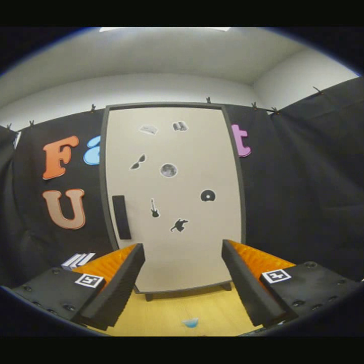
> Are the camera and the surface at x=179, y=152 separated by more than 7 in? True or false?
True.
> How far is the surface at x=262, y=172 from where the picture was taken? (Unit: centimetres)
The surface at x=262, y=172 lies at roughly 107.1 cm from the camera.
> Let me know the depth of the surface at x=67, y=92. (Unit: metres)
Along the camera's viewing axis, the surface at x=67, y=92 is 1.456 m out.
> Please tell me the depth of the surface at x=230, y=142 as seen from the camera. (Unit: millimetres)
In this image, the depth of the surface at x=230, y=142 is roughly 470 mm.
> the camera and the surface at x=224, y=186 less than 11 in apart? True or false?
False.
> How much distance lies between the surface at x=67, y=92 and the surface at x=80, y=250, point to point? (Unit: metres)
In the real scene, the surface at x=67, y=92 and the surface at x=80, y=250 are separated by 2.149 m, point to point.
